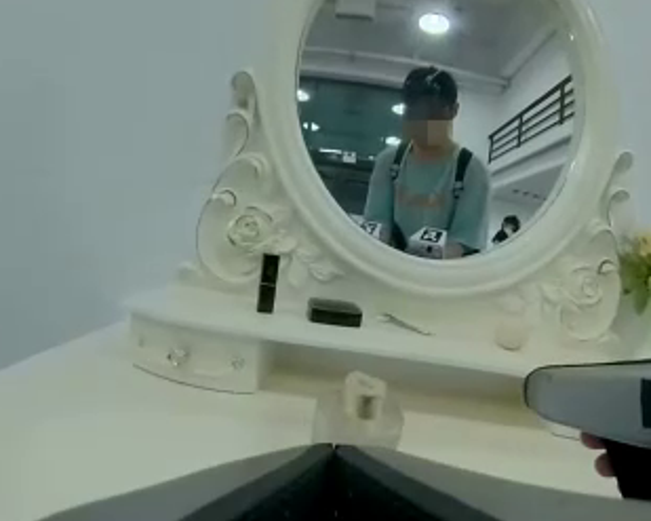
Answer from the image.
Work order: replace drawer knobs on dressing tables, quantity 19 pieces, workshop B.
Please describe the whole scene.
A cream-coloured dressing table with an ornate oval mirror stands against a pale wall, with a few small items on its shelf and a clear bottle in front. The mirror reflects a person in a dark cap and a teal shirt, with their face blurred, in a large room with ceiling lights. Gripper parts show at the bottom, and a grey and black device with some fingertips is at the right edge.
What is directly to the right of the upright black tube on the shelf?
A flat black case
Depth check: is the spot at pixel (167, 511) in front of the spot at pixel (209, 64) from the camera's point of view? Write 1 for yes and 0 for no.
1
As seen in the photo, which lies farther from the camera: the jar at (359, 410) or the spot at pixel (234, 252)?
the spot at pixel (234, 252)
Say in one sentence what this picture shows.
It shows a white vanity table with a carved mirror and small cosmetic-like items, seen from a gripper's camera.
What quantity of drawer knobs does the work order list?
19 pieces
